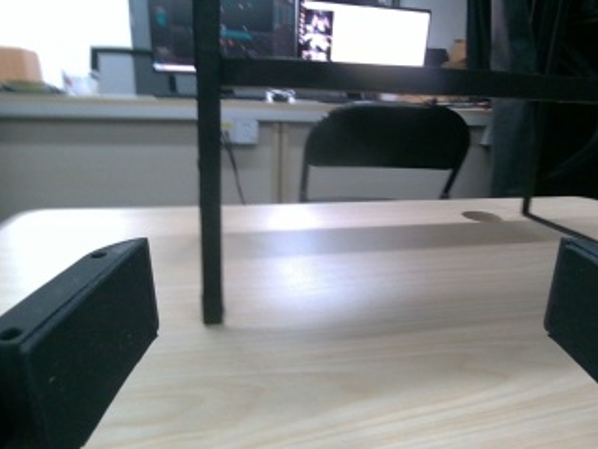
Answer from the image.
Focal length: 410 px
The photo places pixel (389, 393) at a depth of 220 mm.
Pixel (15, 223) sits 465 mm from the camera.
Given the thin black rack leg at (212, 169) and the black chair at (387, 148), the farther one from the lens is the black chair.
Between pixel (533, 283) and pixel (189, 330), the nearer to the camera turns out to be pixel (189, 330).
From the viewpoint of this photo, pixel (73, 246) is 407 mm away.
